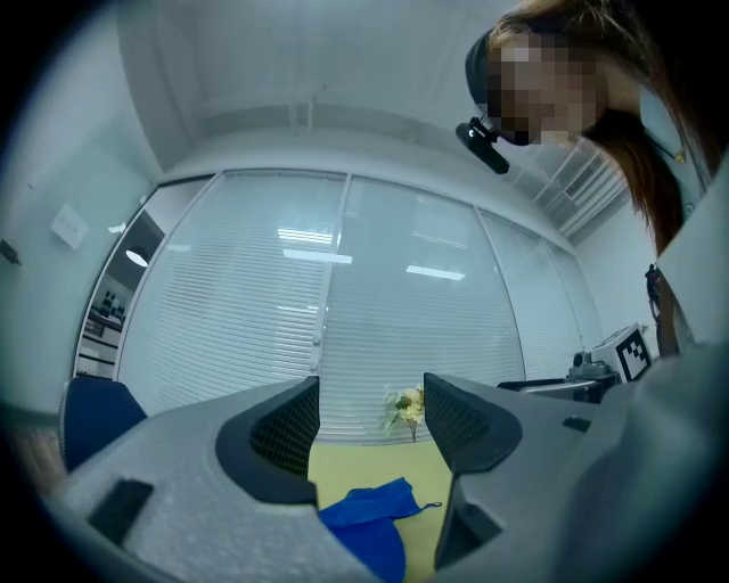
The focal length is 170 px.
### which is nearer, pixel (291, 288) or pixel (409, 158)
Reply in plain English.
In this photo, of pixel (291, 288) and pixel (409, 158), the one closer to the camera is pixel (291, 288).

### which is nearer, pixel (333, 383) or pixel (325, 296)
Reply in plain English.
In this photo, of pixel (333, 383) and pixel (325, 296), the one closer to the camera is pixel (333, 383).

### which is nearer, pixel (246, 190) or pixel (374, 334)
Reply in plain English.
In this photo, of pixel (246, 190) and pixel (374, 334), the one closer to the camera is pixel (374, 334).

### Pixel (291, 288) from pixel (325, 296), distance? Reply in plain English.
The actual distance between pixel (291, 288) and pixel (325, 296) is close to 15.2 cm.

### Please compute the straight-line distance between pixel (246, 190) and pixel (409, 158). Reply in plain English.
Going straight from pixel (246, 190) to pixel (409, 158) covers 144.4 cm.

